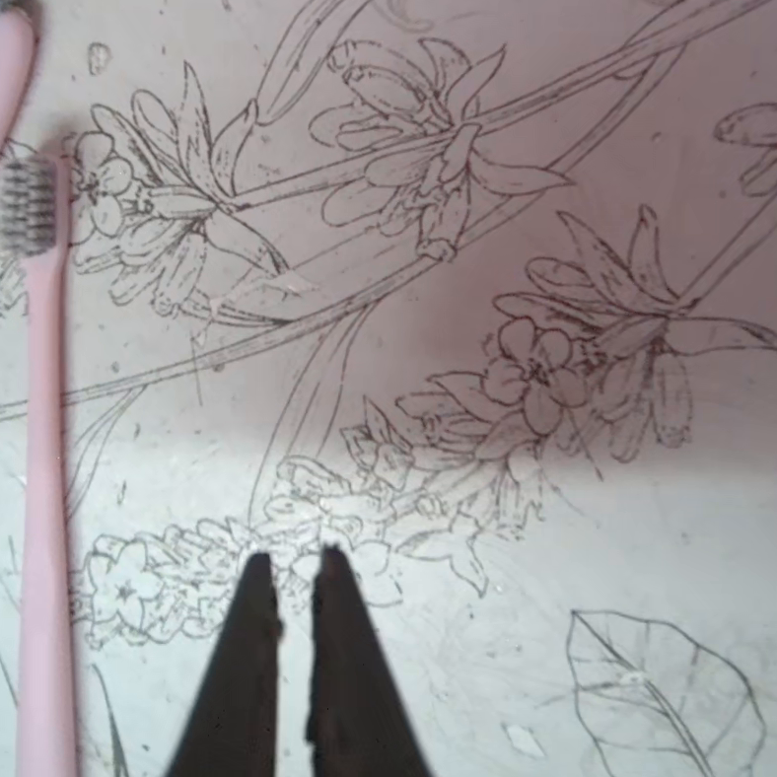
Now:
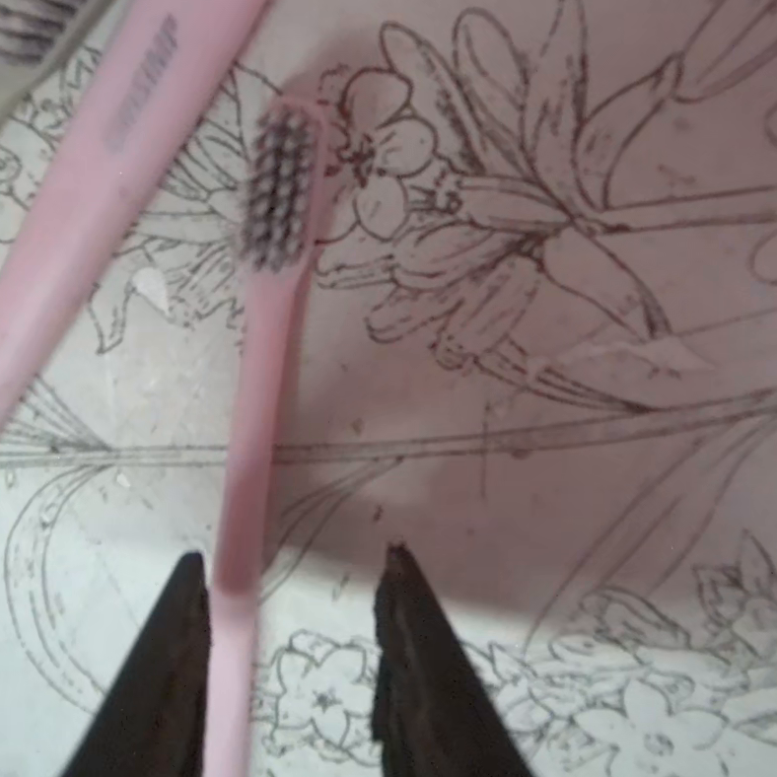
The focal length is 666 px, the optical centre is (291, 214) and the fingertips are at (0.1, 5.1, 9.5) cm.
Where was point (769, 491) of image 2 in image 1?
[371, 365]
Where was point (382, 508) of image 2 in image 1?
[139, 425]
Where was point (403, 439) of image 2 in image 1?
[145, 371]
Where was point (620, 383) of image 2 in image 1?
[267, 306]
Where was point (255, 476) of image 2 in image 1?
[46, 411]
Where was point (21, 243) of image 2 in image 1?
out of view
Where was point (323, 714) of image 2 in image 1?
[125, 604]
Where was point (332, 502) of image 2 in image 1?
[107, 427]
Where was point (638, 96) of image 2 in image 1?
[238, 125]
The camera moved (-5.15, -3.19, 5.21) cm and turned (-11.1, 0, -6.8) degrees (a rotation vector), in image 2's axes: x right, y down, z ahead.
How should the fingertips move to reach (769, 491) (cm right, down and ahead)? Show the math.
In image 1: (371, 365)
Lens distortion: small
Corrected for the turn = (371, 365) rotated by (11.1, 0, 6.8) degrees = (359, 242)
Parallax in x = 359 - 769 = -410 px
Pixels from centre = 359 - 291 = 68 px
Depth = (focal length · move right - pixels from centre · move ahead) / parallax = (666 · (-5.15) - 68 · 5.21) / (-410) = (-3429.9 - 354.28) / (-410) = -3784.18 / (-410) = 9.2 cm
Right of the camera ≈ 6.6 cm
Down from the camera ≈ 3.6 cm
Offset = (right, down, depth) - fingertips = (6.6, 3.6, 9.2) - (0.1, 5.1, 9.5) = (6.5, -1.5, -0.3) cm
Is that point where the fingertips would close? no
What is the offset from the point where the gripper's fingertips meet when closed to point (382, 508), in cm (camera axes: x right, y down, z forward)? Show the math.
In image 1: (139, 425)
Lens distortion: small
Corrected for the turn = (139, 425) rotated by (11.1, 0, 6.8) degrees = (129, 272)
Parallax in x = 129 - 382 = -253 px
Pixels from centre = 129 - 291 = -162 px
Depth = (focal length · move right - pixels from centre · move ahead) / parallax = (666 · (-5.15) - (-162) · 5.21) / (-253) = (-3429.9 - (-844.02)) / (-253) = -2585.88 / (-253) = 10.2 cm
Right of the camera ≈ 1.4 cm
Down from the camera ≈ 4.2 cm
Offset = (right, down, depth) - fingertips = (1.4, 4.2, 10.2) - (0.1, 5.1, 9.5) = (1.3, -0.9, 0.7) cm
Is that point where the fingertips would close? maybe
